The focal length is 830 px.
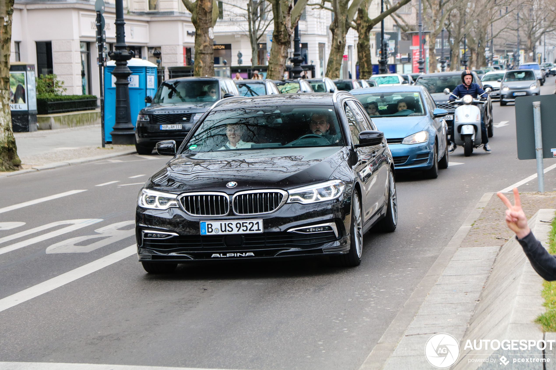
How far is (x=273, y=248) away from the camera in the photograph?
664 cm

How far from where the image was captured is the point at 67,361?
15.8ft

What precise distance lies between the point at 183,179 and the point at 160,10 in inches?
1597

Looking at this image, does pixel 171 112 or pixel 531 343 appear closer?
pixel 531 343

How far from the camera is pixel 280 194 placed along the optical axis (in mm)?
6578

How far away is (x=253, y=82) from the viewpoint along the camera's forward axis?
24.5 metres

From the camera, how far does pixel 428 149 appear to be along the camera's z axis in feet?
44.3

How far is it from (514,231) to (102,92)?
63.1 feet

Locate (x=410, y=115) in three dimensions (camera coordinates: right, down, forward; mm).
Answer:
(2306, -1223, 14555)

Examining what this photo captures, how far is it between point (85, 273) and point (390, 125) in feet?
25.4

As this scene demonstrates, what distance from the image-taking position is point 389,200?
888 centimetres

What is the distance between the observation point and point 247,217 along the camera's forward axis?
21.5 ft

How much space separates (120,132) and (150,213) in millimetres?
16554

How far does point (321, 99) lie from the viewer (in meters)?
8.33

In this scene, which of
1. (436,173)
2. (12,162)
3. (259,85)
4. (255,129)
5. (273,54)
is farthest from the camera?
(273,54)

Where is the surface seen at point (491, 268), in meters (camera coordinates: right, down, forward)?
(1.64, 0.64, 6.41)

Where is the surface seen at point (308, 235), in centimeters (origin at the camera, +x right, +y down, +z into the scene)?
(25, 40, 665)

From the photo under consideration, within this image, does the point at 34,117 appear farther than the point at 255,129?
Yes

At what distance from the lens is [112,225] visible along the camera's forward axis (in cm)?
1001

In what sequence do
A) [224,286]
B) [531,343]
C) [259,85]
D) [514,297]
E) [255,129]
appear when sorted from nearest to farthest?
[531,343]
[514,297]
[224,286]
[255,129]
[259,85]

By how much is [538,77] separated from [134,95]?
43798 millimetres

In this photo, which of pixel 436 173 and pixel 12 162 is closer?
pixel 436 173

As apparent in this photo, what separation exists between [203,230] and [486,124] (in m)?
15.4
